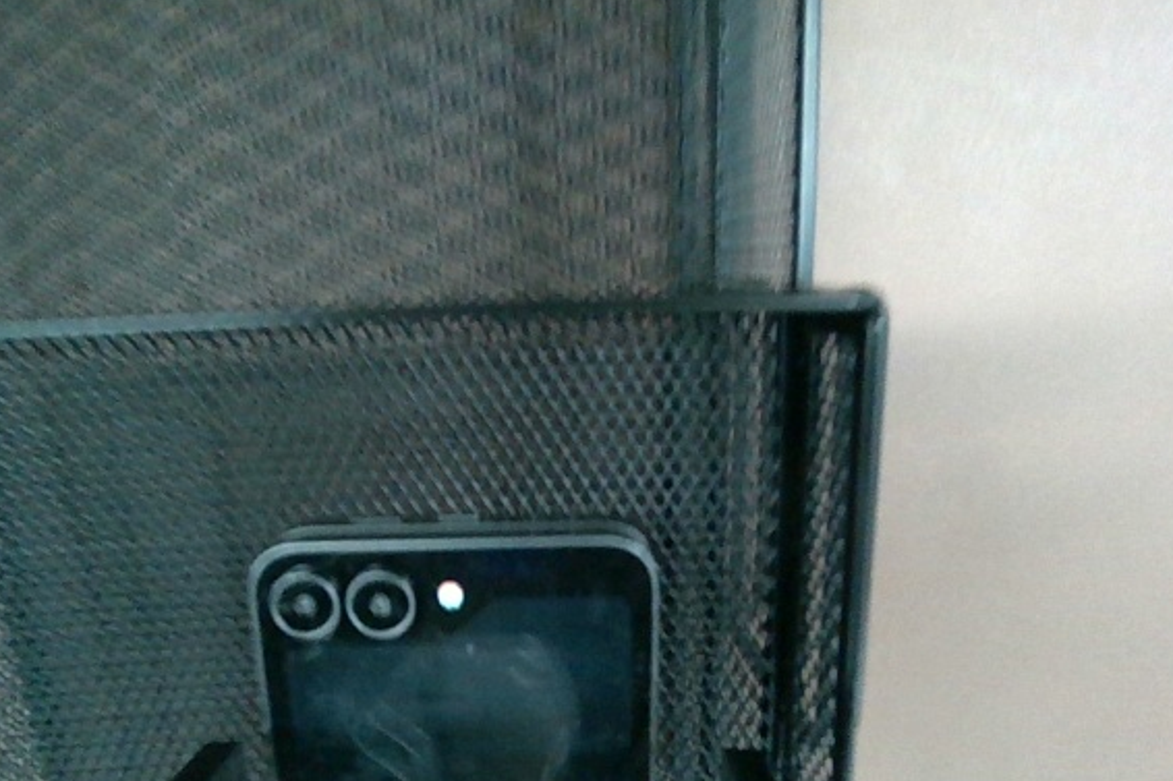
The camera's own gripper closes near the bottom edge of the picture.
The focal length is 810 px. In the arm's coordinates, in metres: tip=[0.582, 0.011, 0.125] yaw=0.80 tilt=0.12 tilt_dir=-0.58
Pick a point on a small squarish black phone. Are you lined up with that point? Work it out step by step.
Small squarish black phone: at (456, 732)
Spot straight below the gripper: (491, 767)
Gap right in the picture ≈ -0.005 m
Gap up in the picture ≈ 0.016 m
Picture right, in the arm's axes = (cos(yaw), sin(yaw)) = (cos(0.80), sin(0.80)) = (0.697, 0.717)
Picture up, in the arm's axes = (-sin(yaw), cos(yaw)) = (-0.717, 0.697)
Move = gap right × picture right + gap up × picture up = -0.005 × (0.697, 0.717) + 0.016 × (-0.717, 0.697) = (-0.015, 0.008) m
Goal = tip + move = (0.582, 0.011) + (-0.015, 0.008) = (0.567, 0.019) m
Length of the move = √((-0.015)² + 0.008²) = 0.017 m
Lined up (within 0.02 m)? 0.017 < 0.02, so yes
